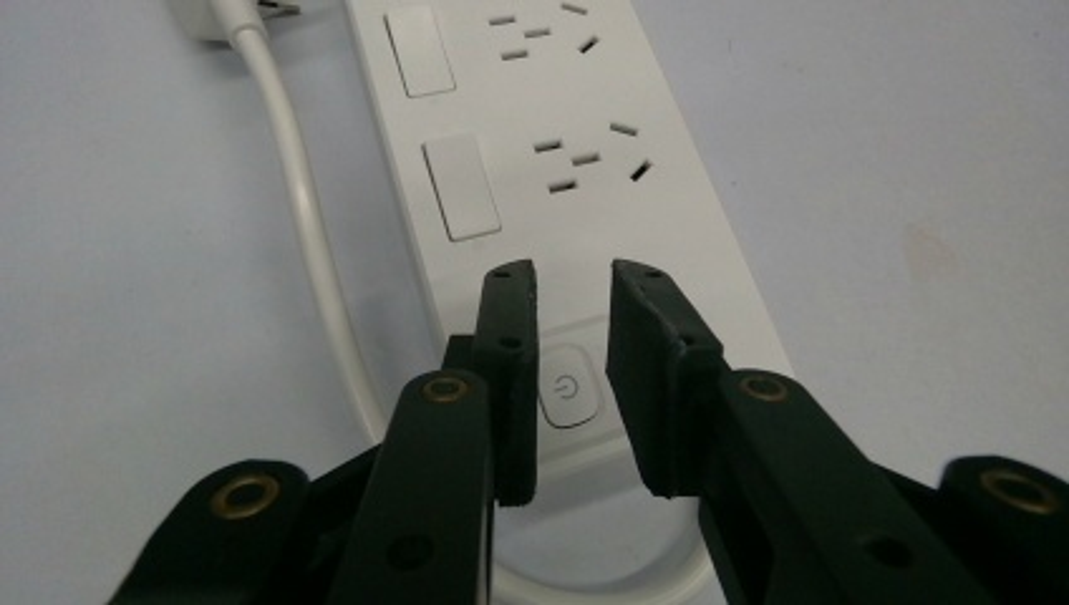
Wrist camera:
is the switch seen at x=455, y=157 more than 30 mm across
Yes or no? No
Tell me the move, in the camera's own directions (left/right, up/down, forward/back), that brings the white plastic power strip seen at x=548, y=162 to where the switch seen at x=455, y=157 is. Left by 25 mm, then up by 0 mm, then back by 5 mm
